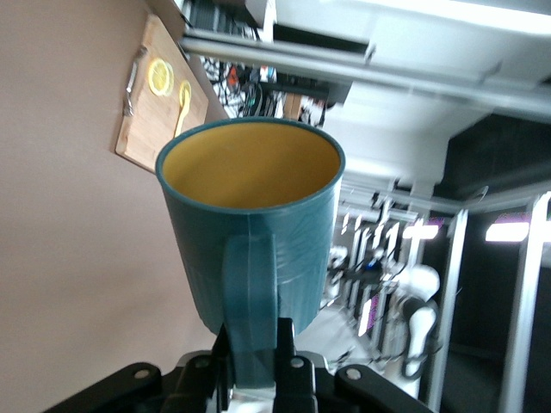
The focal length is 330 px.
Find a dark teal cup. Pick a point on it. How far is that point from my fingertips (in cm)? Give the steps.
Where the fingertips would meet: at (257, 336), depth ≈ 16.4 cm
Dark teal cup: at (251, 184), depth ≈ 16.5 cm
Forward = object depth − fingertip depth = 16.5 − 16.4 = 0.1 cm
Right of the fingertips ≈ -0.3 cm
Down from the fingertips ≈ -7.5 cm
Straight-line distance = √(forward² + right² + down²) = √(0.1² + (-0.3)² + (-7.5)²) = 7.5 cm
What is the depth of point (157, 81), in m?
0.577
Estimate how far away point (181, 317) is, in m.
1.043
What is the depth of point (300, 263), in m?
0.124
